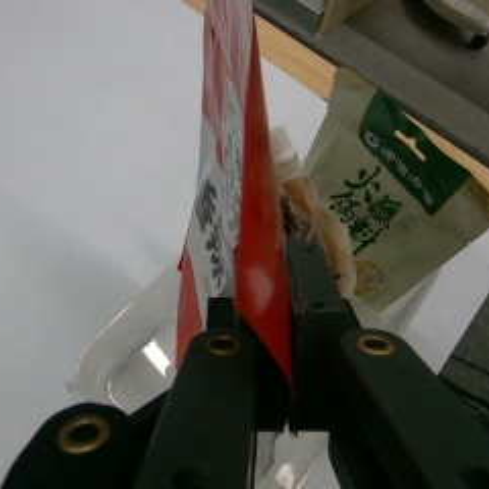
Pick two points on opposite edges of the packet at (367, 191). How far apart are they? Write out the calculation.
Actual span ~ 12.1 cm
Opposite edges: (314, 141), (443, 262)
Apparent span = sqrt((443 - 314)**2 + (262 - 141)**2) = 177 px
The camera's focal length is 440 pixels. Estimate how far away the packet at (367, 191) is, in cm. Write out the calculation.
Distance = focal length * actual span / apparent span = 440 * 12.1 / 177 = 30.1 cm
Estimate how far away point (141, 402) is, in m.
0.309
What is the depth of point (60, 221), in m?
0.374
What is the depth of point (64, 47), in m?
0.486
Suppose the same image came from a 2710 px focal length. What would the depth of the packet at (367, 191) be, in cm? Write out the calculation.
Distance = focal length * actual span / apparent span = 2710 * 12.1 / 177 = 185.3 cm
